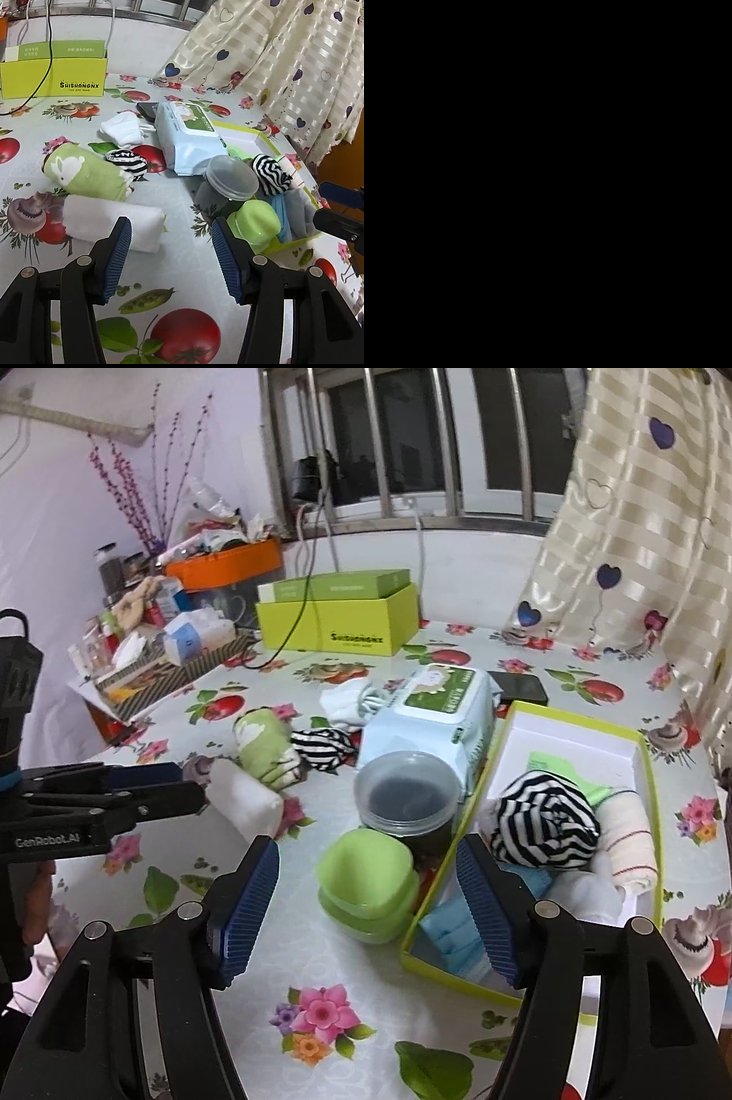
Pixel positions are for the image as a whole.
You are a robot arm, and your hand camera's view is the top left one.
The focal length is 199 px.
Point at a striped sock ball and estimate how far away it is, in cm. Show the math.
Pixel: (127, 161)
Edge pixels: (123, 170), (135, 153)
Size in the image = √((135 − 123)² + (170 − 153)²) = 21 px
Actual size ≈ 2.6 cm
Depth = focal length × actual size ÷ size in the image = 199 × 2.6 ÷ 21 = 24.6 cm
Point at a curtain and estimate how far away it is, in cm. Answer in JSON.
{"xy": [284, 51], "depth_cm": 54.9}
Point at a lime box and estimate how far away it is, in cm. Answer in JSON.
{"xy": [51, 80], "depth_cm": 36.0}
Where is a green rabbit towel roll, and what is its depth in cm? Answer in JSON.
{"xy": [86, 171], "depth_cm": 21.6}
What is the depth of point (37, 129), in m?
0.288
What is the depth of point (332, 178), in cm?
81.5
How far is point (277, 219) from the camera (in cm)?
19.5
